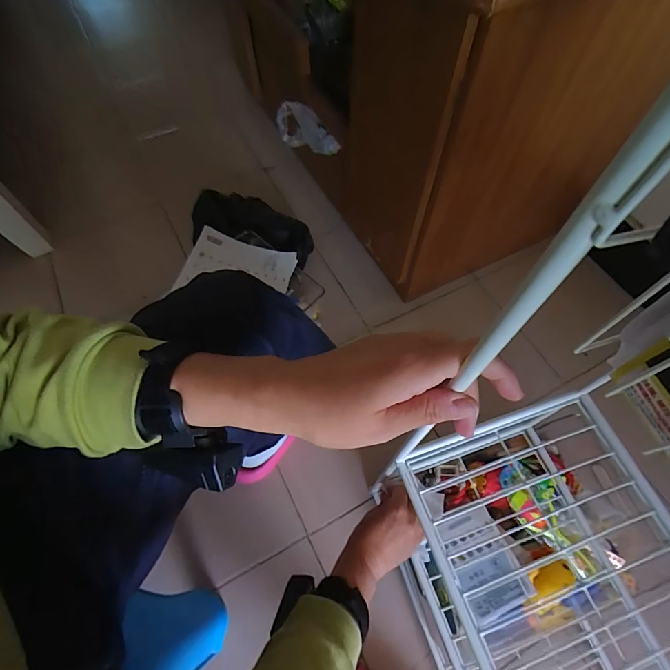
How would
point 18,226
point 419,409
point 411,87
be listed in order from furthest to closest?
point 18,226, point 411,87, point 419,409

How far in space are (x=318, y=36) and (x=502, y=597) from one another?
86.8cm

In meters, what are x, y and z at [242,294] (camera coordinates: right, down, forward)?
(-0.088, -0.038, 0.364)

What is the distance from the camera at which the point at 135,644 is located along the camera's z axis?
0.441 meters

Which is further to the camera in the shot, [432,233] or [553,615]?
[432,233]

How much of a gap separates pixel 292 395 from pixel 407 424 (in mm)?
69

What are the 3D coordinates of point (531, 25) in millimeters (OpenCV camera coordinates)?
(219, -346, 431)

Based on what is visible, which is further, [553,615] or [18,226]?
[18,226]

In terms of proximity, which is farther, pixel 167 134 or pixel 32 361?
pixel 167 134

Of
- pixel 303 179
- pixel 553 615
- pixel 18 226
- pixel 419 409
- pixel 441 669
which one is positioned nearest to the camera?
pixel 419 409

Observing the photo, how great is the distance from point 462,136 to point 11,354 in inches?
22.75

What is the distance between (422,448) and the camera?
0.426 m

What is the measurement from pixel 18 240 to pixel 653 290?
1.142 metres

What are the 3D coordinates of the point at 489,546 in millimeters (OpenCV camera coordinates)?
(209, 287, 523)

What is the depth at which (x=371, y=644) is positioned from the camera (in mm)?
612

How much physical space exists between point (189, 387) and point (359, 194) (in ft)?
3.042

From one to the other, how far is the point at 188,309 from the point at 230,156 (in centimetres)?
99.0

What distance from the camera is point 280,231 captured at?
0.898 meters

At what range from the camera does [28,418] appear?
0.253m

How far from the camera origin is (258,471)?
0.686m

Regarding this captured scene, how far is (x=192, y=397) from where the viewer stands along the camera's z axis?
0.240m

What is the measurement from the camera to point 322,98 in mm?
768

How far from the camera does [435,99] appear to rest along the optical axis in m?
0.725
